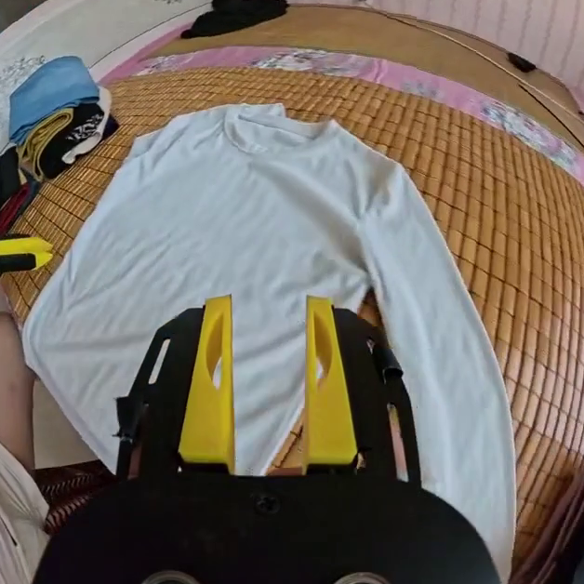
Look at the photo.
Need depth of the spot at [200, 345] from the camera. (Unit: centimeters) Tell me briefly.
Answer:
The camera sees the spot at [200, 345] at a depth of 8.4 centimeters.
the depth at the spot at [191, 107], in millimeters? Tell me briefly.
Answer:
From where the picture was taken, the spot at [191, 107] is about 429 millimeters away.
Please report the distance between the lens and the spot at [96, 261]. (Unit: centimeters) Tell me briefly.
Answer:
The distance from the camera to the spot at [96, 261] is 30.2 centimeters.
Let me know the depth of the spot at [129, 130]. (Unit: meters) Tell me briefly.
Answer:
Looking through the camera, the spot at [129, 130] is about 0.426 meters away.
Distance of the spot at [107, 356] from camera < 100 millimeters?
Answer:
Nope
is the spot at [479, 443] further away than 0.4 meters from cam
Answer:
Nope
